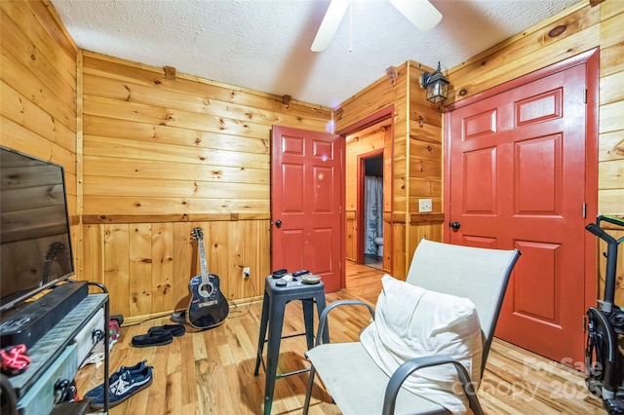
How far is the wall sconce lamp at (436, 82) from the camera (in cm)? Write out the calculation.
Edges: (425, 71), (440, 102)
Real size ≈ 31.1 cm
Size in pixels = √((440 − 425)² + (102 − 71)²) = 34 px
Focal length ≈ 260 px
Depth = focal length × real size / size in pixels = 260 × 31.1 / 34 = 237.8 cm
